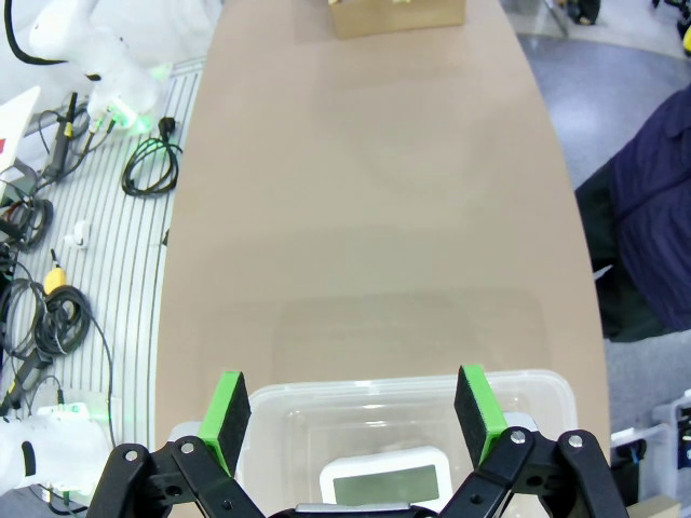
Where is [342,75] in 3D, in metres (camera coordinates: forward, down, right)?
(0.607, -0.323, -0.005)

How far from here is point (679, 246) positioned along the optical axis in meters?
0.433

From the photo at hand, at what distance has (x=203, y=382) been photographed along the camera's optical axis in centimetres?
47.8

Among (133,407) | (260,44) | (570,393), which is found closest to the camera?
(570,393)

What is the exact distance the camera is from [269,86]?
621 mm

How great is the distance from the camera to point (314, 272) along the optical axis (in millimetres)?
504

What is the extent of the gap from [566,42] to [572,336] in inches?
83.15

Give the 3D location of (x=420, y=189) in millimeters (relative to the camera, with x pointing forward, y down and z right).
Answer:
(521, -106, 101)

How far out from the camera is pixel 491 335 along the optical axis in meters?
0.449

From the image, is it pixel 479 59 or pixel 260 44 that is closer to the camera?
pixel 479 59

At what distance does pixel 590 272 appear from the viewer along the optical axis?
0.453 meters

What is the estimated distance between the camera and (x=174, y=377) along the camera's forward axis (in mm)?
485

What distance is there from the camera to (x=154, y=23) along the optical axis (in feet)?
5.163

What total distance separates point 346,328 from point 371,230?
13.2 centimetres

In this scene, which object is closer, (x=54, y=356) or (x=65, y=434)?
(x=65, y=434)

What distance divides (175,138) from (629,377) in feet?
5.376

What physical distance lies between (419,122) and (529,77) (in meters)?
0.227

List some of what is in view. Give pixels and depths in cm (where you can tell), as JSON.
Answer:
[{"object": "bare white clock", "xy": [384, 481], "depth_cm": 36.8}, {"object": "clear tub", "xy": [270, 405]}]
